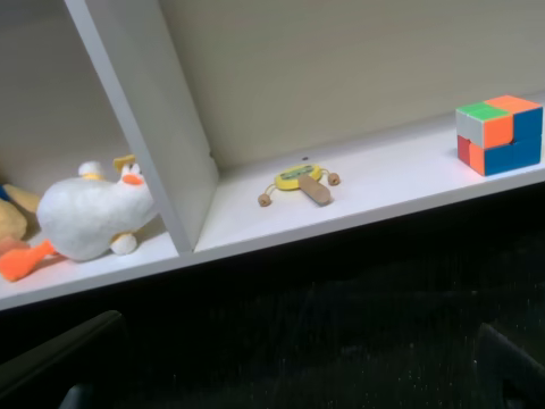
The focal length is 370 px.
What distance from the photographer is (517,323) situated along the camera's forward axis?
27.0cm

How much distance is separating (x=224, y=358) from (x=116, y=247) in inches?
5.53

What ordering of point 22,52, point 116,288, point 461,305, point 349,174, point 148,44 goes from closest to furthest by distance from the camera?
point 461,305
point 148,44
point 349,174
point 22,52
point 116,288

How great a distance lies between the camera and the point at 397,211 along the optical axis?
30.3 cm

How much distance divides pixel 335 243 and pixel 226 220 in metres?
0.141

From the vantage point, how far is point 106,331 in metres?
0.088

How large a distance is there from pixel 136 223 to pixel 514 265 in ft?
1.147

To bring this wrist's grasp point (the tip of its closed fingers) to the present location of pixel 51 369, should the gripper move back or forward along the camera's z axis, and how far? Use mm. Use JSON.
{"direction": "back", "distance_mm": 27}

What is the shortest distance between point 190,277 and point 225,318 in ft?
0.322

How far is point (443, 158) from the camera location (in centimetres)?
35.5

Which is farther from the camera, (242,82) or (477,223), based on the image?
(242,82)

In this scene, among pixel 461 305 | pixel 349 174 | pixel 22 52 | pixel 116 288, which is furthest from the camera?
pixel 116 288

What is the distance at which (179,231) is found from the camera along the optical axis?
31.6 centimetres

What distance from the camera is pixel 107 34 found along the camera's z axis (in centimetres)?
26.7

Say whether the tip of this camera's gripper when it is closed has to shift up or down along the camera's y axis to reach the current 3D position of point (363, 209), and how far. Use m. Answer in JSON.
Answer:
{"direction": "up", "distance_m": 0.027}

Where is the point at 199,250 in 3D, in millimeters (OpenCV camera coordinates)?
(-61, 39, 323)

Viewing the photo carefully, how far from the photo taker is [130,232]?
0.356 meters

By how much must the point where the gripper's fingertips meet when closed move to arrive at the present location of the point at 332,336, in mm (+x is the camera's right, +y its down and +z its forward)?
(42, 82, 214)

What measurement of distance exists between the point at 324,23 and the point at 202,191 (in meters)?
0.239

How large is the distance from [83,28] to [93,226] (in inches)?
6.43

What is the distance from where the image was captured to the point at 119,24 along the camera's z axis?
0.291m

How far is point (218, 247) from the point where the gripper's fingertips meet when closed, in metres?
0.228

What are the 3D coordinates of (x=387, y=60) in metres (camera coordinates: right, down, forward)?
(0.142, -0.177, 0.447)

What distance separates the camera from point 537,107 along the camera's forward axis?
10.90 inches

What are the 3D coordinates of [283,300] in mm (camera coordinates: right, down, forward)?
(12, 96, 373)

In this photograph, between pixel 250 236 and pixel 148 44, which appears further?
pixel 148 44

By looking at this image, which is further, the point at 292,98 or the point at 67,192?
the point at 292,98
